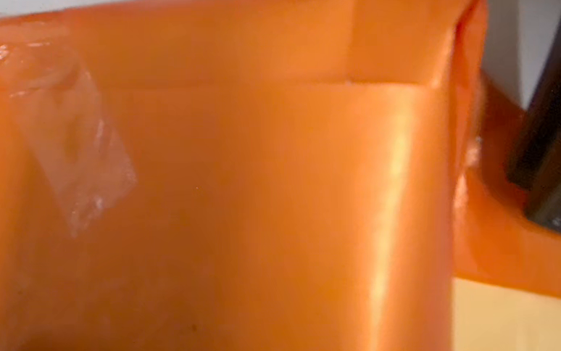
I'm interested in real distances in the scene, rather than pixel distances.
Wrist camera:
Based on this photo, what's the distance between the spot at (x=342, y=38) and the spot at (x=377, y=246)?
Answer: about 3.0 cm
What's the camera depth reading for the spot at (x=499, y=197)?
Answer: about 14.3 cm
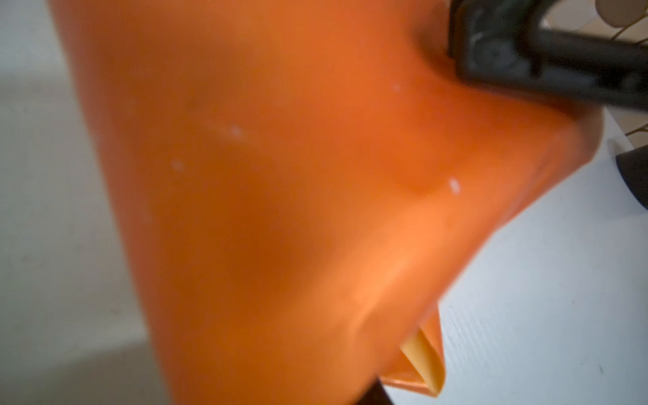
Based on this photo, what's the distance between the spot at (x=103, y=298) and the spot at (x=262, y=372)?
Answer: about 6.3 cm
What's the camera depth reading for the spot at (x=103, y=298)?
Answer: about 8.0 cm
